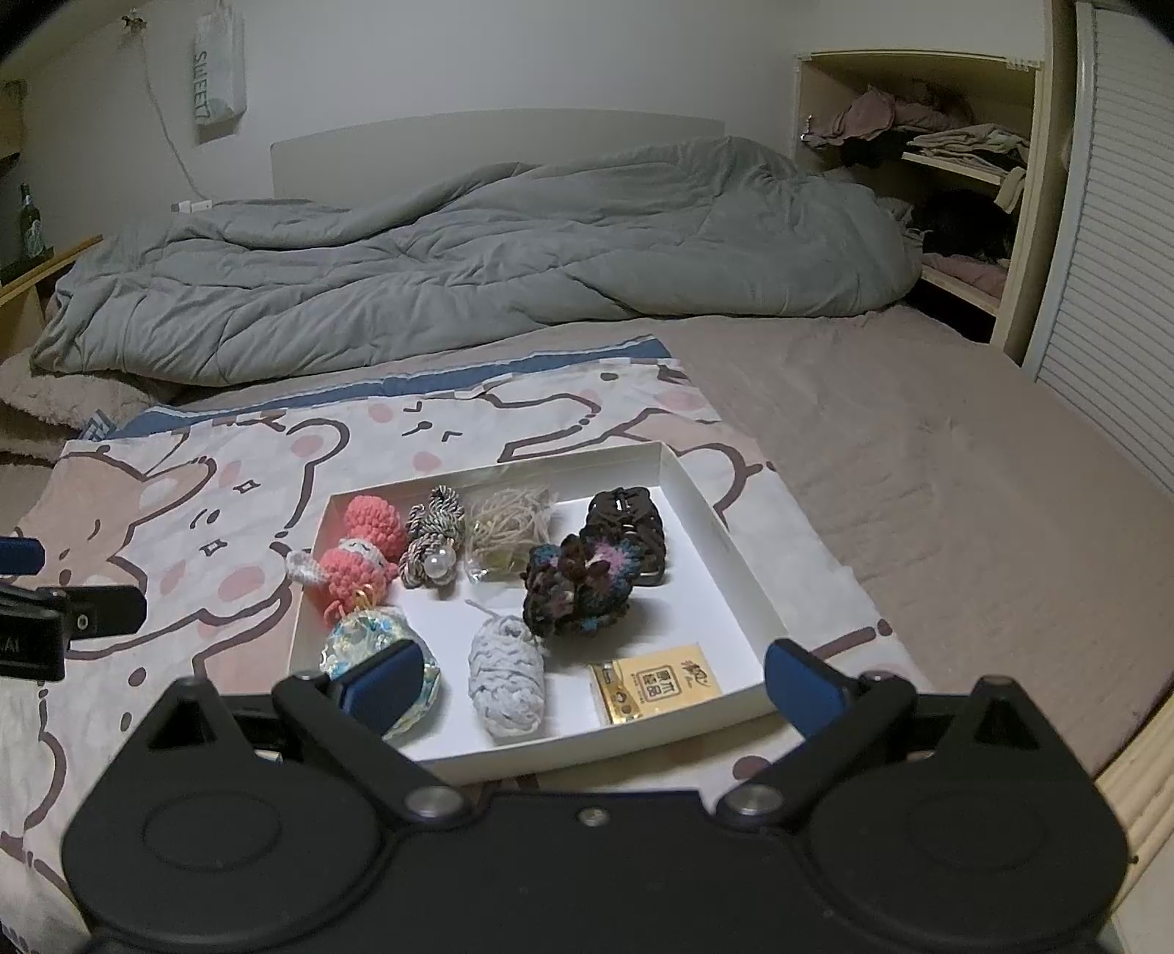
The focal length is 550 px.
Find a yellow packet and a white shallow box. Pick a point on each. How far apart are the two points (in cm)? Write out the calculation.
Yellow packet: at (666, 680), depth ≈ 32.4 cm
White shallow box: at (711, 601), depth ≈ 41.2 cm
Gap across the image ≈ 5.7 cm
Depth gap = 41.2 − 32.4 = 8.8 cm
Distance = √(gap across the image² + depth gap²) = √(5.7² + 8.8²) = 10.5 cm
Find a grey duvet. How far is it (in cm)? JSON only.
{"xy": [234, 293], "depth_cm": 76.0}
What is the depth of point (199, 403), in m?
0.74
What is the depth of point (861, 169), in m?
1.07
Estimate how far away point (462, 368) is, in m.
0.77
